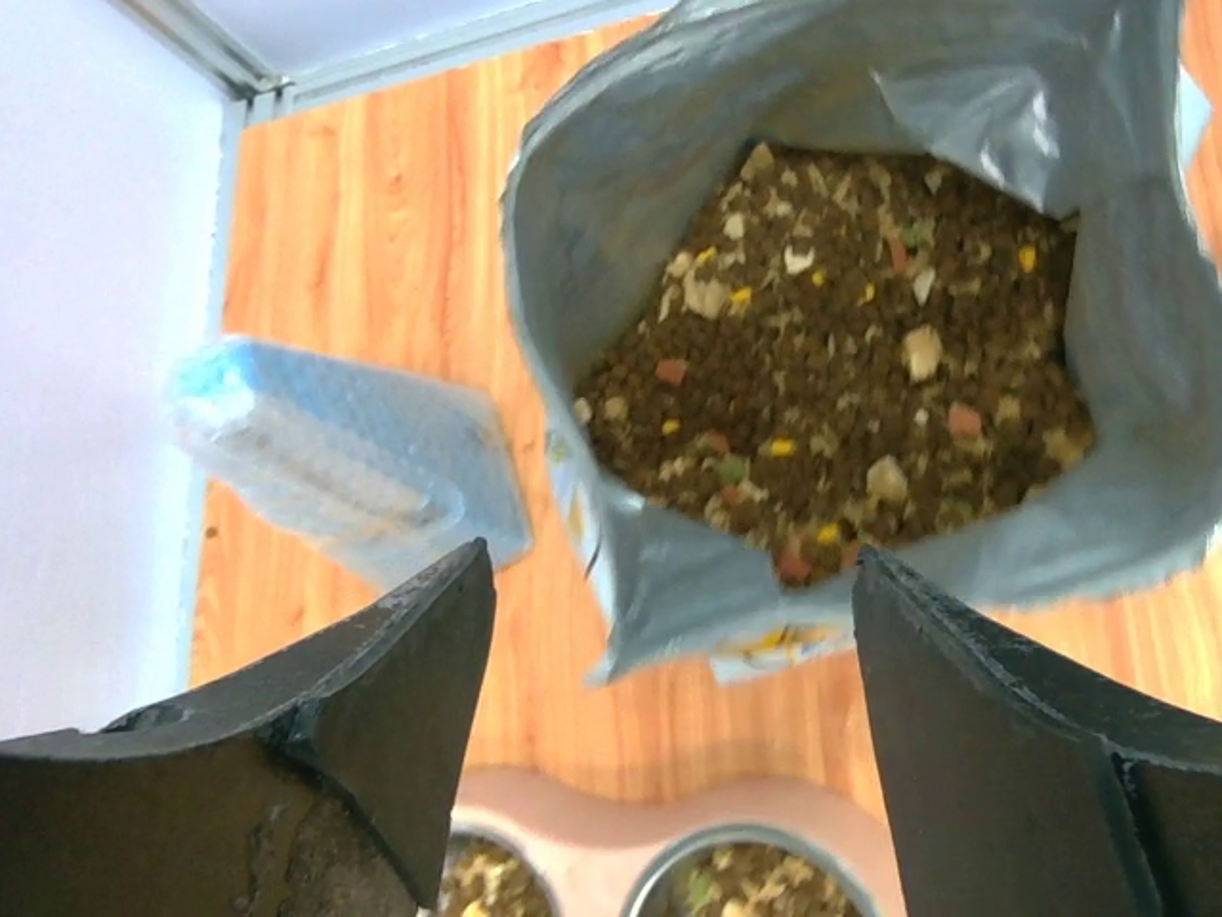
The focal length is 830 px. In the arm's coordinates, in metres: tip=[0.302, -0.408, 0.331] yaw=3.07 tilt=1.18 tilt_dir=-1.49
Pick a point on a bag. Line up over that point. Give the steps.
Bag: pixel (1022, 86)
Where the gripper would land: (758, 597)
Offset right in the picture ~ 0.077 m
Offset up in the picture ~ 0.151 m
Picture right, in the arm's axes = (cos(yaw), sin(yaw)) = (cos(3.07), sin(3.07)) = (-0.997, 0.072)
Picture up, in the arm's axes = (-sin(yaw), cos(yaw)) = (-0.072, -0.997)
Move = offset right * picture right + offset up * picture up = 0.077 * (-0.997, 0.072) + 0.151 * (-0.072, -0.997) = (-0.088, -0.145) m
New position = tip + move = (0.302, -0.408) + (-0.088, -0.145) = (0.214, -0.553) m
Distance to move = sqrt((-0.088)**2 + (-0.145)**2) = 0.170 m
Lined up before the move (within 0.02 m)? 0.170 >= 0.02, so no
